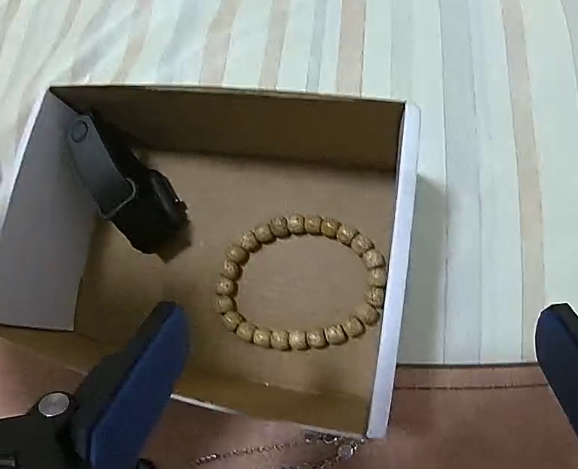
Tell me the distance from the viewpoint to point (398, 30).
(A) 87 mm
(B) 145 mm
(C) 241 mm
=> C
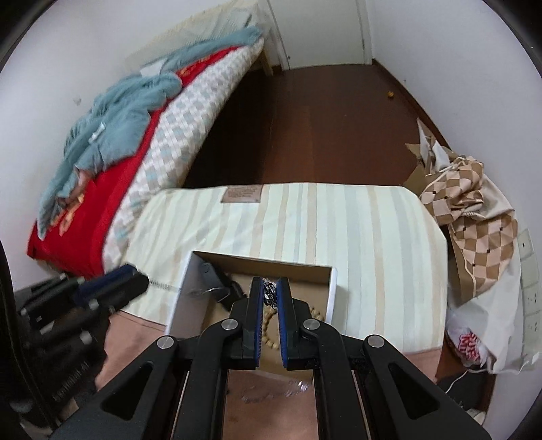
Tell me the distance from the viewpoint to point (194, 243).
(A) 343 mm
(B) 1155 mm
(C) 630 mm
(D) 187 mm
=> A
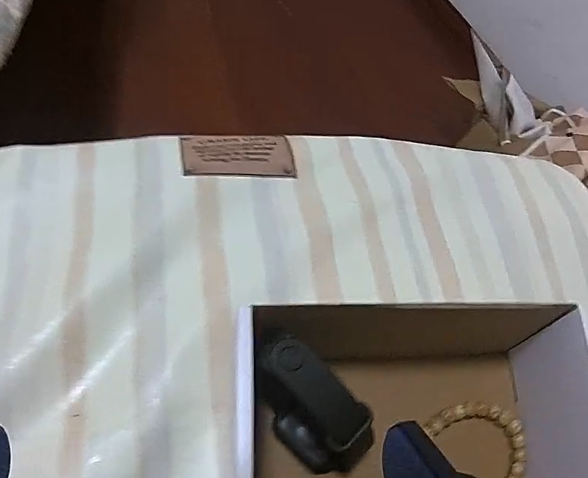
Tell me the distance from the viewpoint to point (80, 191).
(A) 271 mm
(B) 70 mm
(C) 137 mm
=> A
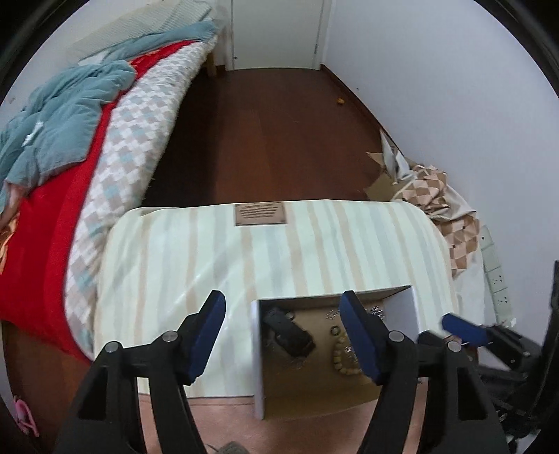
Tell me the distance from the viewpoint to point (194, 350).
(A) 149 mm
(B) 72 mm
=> B
